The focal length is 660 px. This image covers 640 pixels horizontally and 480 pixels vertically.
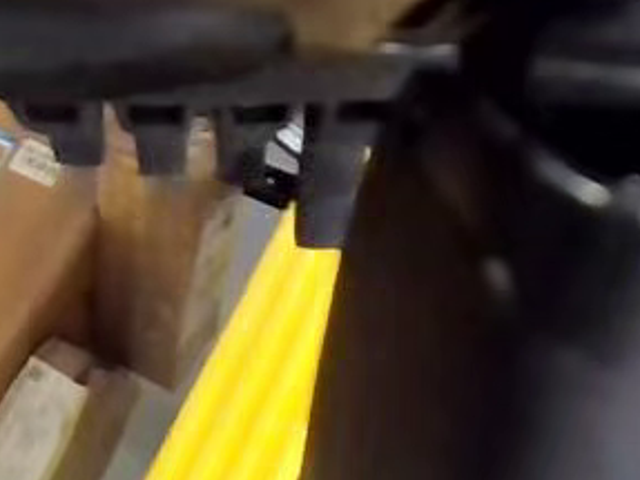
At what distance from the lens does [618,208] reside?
0.148 feet

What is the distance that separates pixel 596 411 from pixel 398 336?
1.6 cm

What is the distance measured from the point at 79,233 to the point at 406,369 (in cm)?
45.8

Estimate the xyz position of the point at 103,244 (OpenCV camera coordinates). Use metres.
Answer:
(-0.167, 0.004, 0.502)

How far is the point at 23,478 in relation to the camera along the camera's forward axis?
0.446m

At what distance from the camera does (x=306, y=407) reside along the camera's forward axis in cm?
24.8

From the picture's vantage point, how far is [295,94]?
81mm

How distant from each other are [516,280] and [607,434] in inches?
0.44

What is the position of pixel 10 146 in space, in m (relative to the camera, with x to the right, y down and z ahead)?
(-0.240, -0.073, 0.490)

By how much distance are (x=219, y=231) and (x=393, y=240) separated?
0.451 metres

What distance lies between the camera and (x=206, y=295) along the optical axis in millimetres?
541

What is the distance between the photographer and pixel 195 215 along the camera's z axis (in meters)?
0.464

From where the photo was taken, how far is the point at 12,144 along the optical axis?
0.490 m

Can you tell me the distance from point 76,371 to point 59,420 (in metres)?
0.039

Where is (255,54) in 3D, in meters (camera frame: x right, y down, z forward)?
(-0.006, -0.017, 0.060)

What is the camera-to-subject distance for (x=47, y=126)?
10.7 centimetres

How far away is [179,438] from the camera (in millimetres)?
247

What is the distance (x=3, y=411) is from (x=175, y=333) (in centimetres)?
14.3
